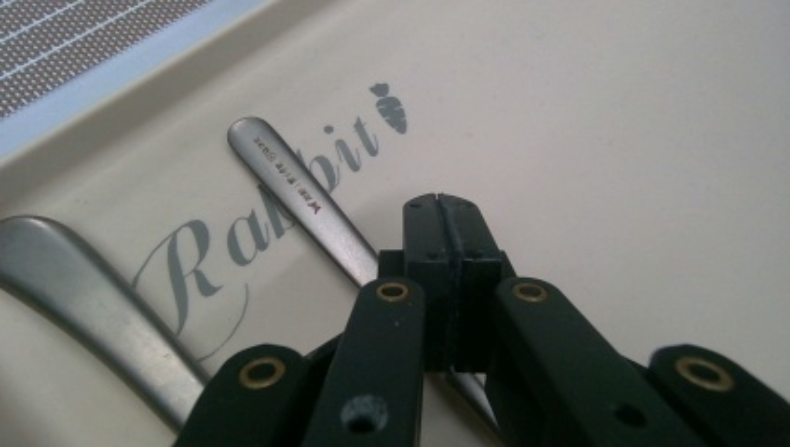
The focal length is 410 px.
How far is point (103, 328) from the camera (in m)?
0.09
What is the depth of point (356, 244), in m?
0.11
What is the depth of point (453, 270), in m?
0.08
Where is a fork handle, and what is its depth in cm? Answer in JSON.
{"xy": [287, 187], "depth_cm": 11.6}
